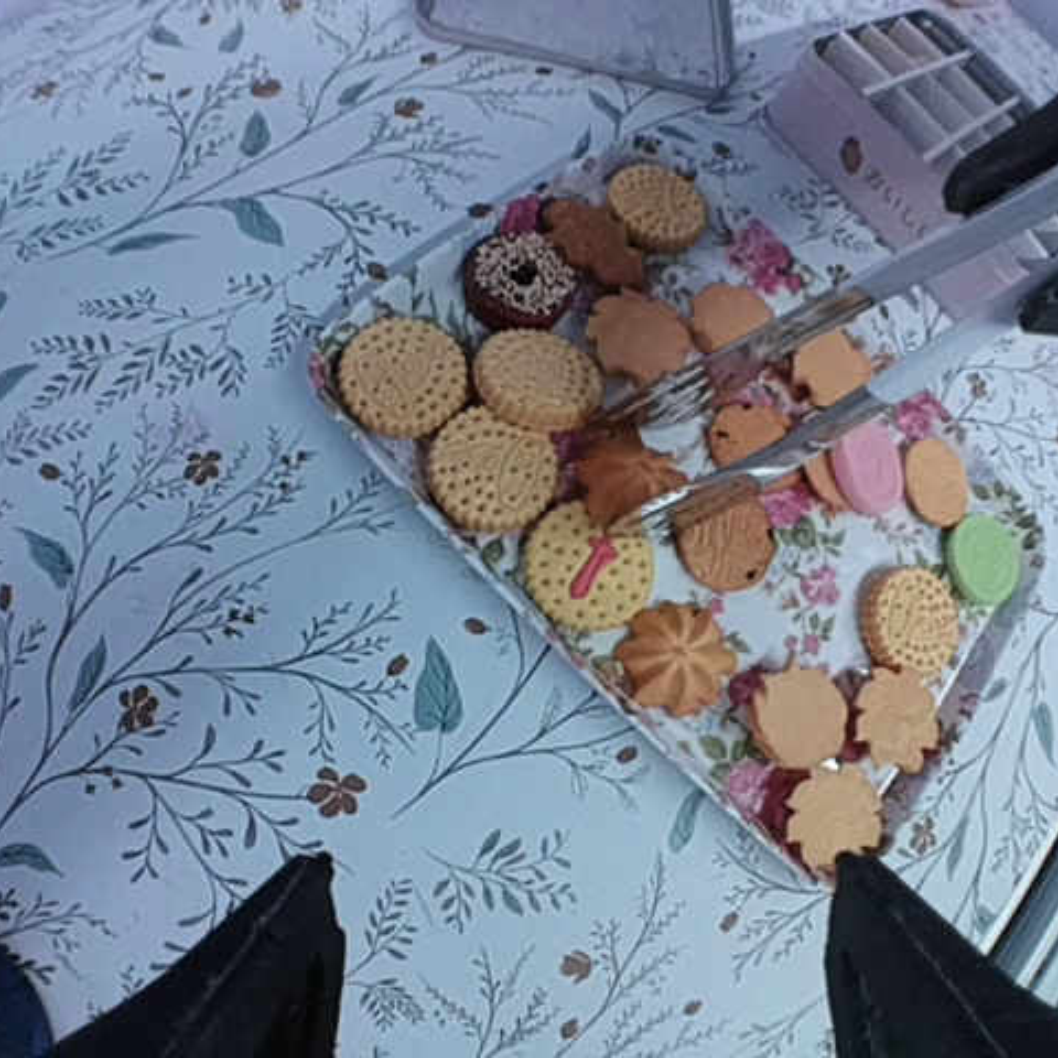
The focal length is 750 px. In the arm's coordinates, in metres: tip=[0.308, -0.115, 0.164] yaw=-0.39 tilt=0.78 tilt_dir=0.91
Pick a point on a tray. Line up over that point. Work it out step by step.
Tray: pixel (805, 600)
Where the gripper would land: (464, 805)
Gap right in the picture: about 0.134 m
Gap up in the picture: about 0.077 m
Picture right, in the arm's axes = (cos(yaw), sin(yaw)) = (cos(-0.39), sin(-0.39)) = (0.925, -0.380)
Picture up, in the arm's axes = (-sin(yaw), cos(yaw)) = (0.380, 0.925)
Move = gap right * picture right + gap up * picture up = 0.134 * (0.925, -0.380) + 0.077 * (0.380, 0.925) = (0.153, 0.020) m
New position = tip + move = (0.308, -0.115) + (0.153, 0.020) = (0.461, -0.095) m
Length of the move = sqrt(0.153^2 + 0.020^2) = 0.154 m
Lined up before moving (within 0.02 m)? 0.154 >= 0.02, so no
